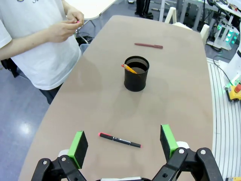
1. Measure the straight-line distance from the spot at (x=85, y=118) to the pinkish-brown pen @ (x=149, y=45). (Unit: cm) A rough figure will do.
About 45 centimetres
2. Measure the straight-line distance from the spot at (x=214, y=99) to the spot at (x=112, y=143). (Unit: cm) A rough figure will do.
About 59 centimetres
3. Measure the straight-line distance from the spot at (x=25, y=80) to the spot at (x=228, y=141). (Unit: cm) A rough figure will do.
About 247 centimetres
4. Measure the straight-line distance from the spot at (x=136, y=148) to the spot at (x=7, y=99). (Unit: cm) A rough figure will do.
About 222 centimetres
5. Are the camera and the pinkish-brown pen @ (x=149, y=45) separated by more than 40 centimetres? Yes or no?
Yes
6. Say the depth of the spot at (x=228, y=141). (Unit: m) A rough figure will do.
About 0.49 metres
